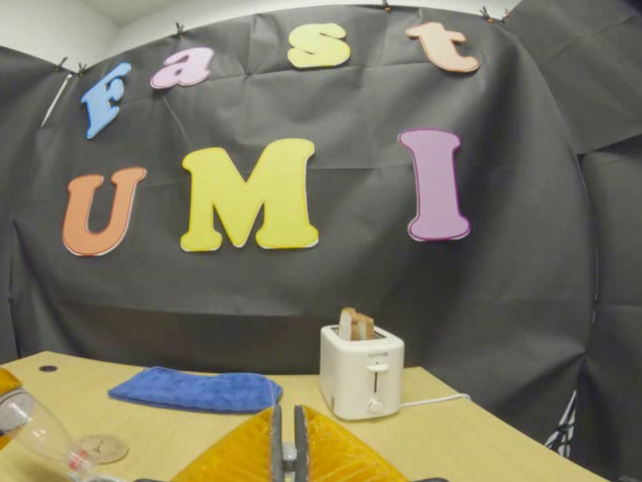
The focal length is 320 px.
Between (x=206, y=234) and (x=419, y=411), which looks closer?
(x=419, y=411)

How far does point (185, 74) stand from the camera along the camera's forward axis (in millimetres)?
922

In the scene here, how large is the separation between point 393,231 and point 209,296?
0.463 meters

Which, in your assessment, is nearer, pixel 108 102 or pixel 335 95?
pixel 335 95

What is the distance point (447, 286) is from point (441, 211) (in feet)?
0.620

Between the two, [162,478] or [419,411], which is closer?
[162,478]

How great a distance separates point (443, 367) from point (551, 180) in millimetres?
589

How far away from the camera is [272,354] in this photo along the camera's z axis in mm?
699

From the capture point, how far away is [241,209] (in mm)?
756

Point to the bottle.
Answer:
(28, 422)

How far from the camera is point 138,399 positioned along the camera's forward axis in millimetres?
472

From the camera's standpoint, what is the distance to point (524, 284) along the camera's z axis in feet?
2.006

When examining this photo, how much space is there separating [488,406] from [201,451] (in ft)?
2.088

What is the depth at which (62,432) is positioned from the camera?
0.288m

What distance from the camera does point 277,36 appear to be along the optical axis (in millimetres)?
922

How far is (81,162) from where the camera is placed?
85.2 centimetres

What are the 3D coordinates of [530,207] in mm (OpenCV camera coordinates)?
(500, -100, 630)

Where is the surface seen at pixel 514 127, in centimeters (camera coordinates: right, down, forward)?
(51.5, -35.0, 67.4)
